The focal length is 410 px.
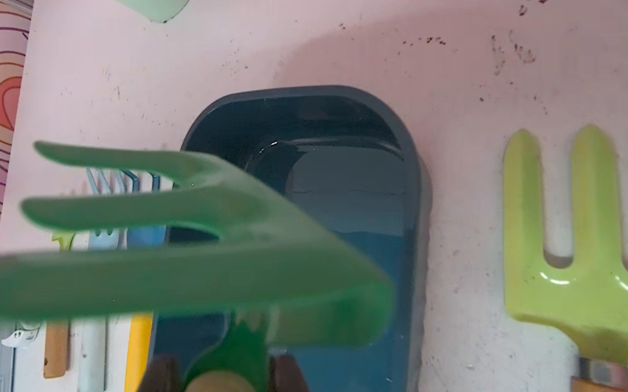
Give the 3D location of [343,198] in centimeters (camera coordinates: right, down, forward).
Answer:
(1.6, 0.0, 28.2)

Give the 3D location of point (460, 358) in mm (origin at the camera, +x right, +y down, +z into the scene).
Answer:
(73, 78, 247)

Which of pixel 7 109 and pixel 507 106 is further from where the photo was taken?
pixel 7 109

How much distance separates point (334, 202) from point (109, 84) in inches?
13.09

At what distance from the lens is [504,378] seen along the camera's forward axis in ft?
0.777

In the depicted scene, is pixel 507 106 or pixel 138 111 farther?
pixel 138 111

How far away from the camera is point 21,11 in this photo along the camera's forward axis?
0.657m

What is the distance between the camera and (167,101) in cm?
39.0

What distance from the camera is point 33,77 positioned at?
22.42 inches

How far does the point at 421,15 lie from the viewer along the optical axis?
27.2cm

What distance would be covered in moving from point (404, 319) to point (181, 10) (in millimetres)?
350

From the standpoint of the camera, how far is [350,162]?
282 mm

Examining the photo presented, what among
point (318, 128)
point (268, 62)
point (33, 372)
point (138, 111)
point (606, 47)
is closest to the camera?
point (606, 47)

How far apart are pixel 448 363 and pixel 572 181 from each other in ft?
0.352

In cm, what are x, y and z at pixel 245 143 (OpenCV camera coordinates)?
(-5.5, -3.9, 31.5)

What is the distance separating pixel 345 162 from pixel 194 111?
167mm

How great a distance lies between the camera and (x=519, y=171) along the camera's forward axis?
0.236m

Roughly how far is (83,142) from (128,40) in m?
0.132

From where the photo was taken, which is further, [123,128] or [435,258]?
[123,128]

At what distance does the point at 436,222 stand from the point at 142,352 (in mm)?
271

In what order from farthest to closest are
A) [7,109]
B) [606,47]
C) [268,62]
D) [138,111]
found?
[7,109]
[138,111]
[268,62]
[606,47]

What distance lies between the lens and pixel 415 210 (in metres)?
0.205

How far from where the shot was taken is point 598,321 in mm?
218
